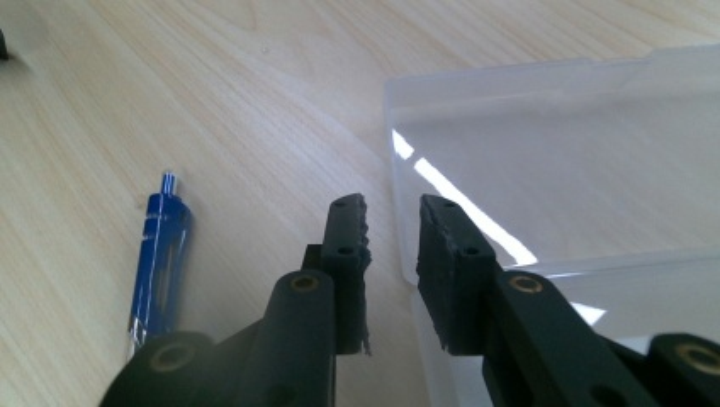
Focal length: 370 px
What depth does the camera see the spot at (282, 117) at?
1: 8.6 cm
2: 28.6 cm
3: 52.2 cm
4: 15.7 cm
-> 4
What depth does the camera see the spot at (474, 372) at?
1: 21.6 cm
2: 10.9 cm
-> 2
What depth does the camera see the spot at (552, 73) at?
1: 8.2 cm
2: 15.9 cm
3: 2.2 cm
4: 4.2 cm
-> 2
